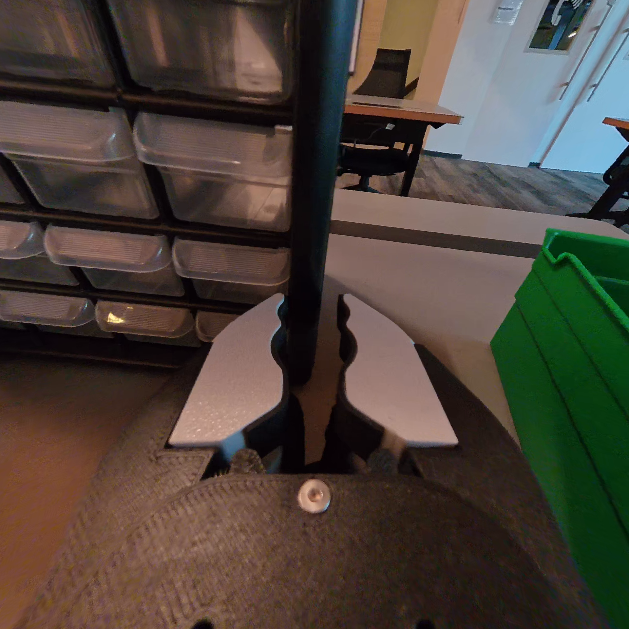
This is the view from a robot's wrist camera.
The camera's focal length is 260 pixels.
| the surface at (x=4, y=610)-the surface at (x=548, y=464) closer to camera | surface at (x=4, y=610) |
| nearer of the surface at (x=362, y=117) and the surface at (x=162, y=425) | surface at (x=162, y=425) |
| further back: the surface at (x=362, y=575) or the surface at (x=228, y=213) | surface at (x=228, y=213) |
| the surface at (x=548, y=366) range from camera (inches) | 6.1 |
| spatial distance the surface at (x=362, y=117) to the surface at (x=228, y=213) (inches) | 64.7 |
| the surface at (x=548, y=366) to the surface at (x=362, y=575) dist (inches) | 6.8 |
